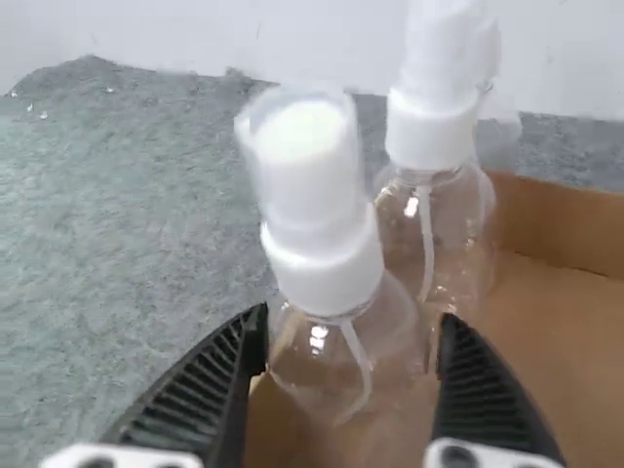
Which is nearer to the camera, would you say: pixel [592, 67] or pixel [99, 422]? Pixel [99, 422].
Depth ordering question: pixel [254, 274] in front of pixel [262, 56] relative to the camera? Yes.
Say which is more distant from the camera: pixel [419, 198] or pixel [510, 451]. Pixel [419, 198].
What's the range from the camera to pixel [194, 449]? 7.7 cm.
